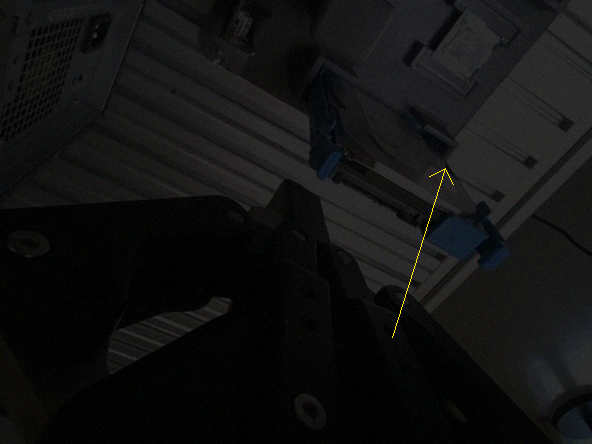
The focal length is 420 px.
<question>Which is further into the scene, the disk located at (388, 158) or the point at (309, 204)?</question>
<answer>disk located at (388, 158)</answer>
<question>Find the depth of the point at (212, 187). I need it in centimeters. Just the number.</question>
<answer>38</answer>
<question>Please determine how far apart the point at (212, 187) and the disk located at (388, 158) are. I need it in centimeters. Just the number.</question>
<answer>20</answer>
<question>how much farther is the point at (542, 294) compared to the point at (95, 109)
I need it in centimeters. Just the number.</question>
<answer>113</answer>
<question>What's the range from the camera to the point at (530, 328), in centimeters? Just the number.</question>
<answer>154</answer>
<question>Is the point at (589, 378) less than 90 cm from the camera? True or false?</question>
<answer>false</answer>
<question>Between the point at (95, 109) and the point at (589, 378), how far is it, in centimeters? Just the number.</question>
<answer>208</answer>
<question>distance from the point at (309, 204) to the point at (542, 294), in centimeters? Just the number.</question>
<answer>157</answer>
